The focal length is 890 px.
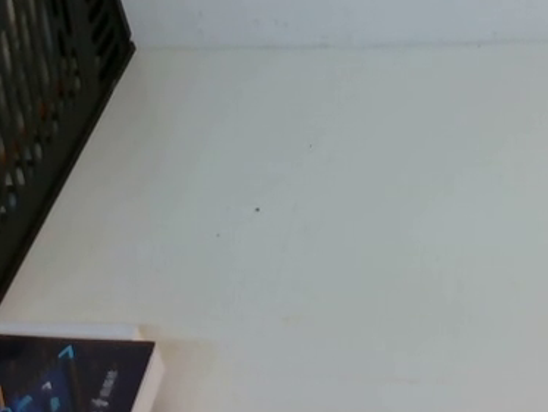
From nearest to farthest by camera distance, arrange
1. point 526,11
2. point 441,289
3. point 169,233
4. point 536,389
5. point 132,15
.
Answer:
point 536,389 → point 441,289 → point 169,233 → point 526,11 → point 132,15

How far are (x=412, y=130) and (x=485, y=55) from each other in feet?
0.275

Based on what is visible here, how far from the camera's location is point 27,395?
0.378 meters

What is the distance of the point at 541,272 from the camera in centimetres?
42.3

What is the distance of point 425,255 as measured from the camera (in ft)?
1.455

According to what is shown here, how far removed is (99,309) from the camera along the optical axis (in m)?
0.451

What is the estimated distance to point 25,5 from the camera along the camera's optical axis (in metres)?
0.492

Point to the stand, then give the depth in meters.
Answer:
(15, 141), 0.483 meters

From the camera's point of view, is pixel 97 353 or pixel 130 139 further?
pixel 130 139

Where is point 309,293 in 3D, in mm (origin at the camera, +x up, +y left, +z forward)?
(-43, -17, 437)

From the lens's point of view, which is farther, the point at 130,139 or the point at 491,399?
the point at 130,139

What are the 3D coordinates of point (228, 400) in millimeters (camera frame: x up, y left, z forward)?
(-87, 21, 398)

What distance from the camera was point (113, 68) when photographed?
0.594m

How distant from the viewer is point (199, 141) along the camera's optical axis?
54.0 centimetres

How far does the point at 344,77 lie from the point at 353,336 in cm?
20.8

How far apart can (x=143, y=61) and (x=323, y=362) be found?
0.949 feet

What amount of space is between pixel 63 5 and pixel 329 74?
0.163 m

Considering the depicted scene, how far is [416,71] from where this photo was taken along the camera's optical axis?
55.9 cm
